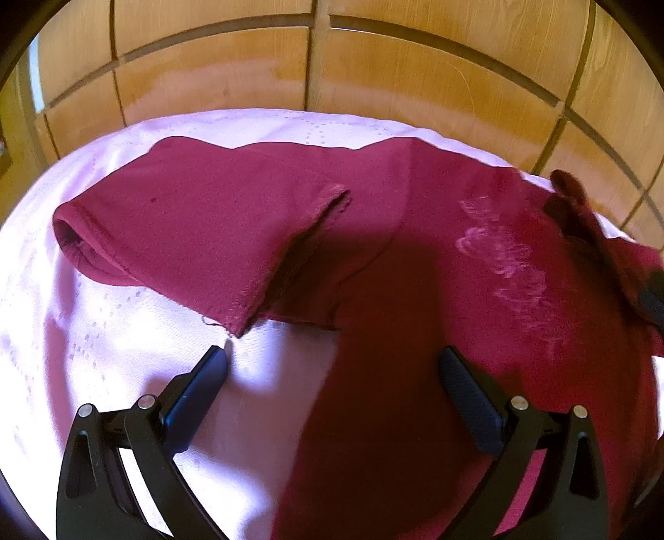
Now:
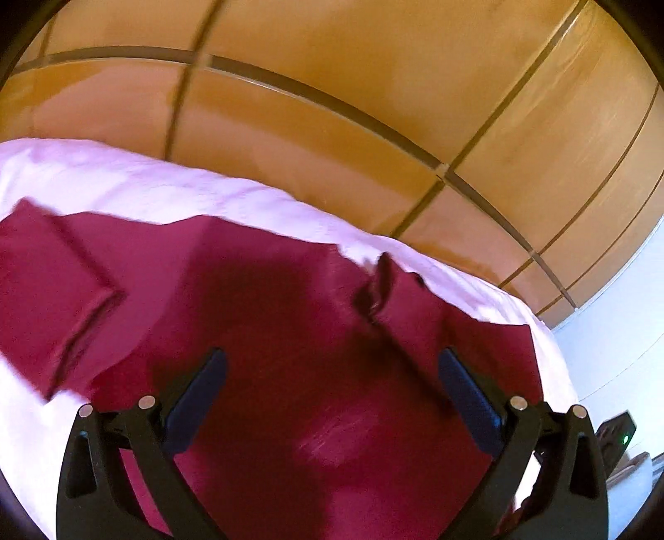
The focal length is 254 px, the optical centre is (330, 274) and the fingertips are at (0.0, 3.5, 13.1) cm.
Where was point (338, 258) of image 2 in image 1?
[520, 180]
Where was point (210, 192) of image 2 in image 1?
[382, 128]
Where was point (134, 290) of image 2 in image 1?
[357, 197]
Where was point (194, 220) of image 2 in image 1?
[391, 141]
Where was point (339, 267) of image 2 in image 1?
[525, 187]
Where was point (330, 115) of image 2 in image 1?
[463, 60]
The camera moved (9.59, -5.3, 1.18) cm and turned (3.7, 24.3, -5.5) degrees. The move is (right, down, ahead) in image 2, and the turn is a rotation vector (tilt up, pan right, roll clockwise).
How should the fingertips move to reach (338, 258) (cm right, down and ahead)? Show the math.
In image 1: (520, 180)
Lens distortion: too large to triangulate
Estimated depth ≈ 25.6 cm
Right of the camera = (x − centre x) × depth ÷ focal length = (338 − 330) × 25.6 ÷ 254 = 0.8 cm
Down from the camera = (y − centre y) × depth ÷ focal length = (258 − 274) × 25.6 ÷ 254 = -1.6 cm
From the fingertips = (right, down, depth) − fingertips = (0.8, -1.6, 25.6) − (0.0, 3.5, 13.1) = (0.8, -5.1, 12.5) cm
Between the fingers? no
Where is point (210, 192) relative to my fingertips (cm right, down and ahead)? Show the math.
In image 1: (382, 128)
Lens distortion: too large to triangulate
Estimated depth ≈ 24.9 cm
Right of the camera ≈ -13.4 cm
Down from the camera ≈ -9.1 cm
From the fingertips = (right, down, depth) − fingertips = (-13.4, -9.1, 24.9) − (0.0, 3.5, 13.1) = (-13.4, -12.6, 11.8) cm
Between the fingers? no
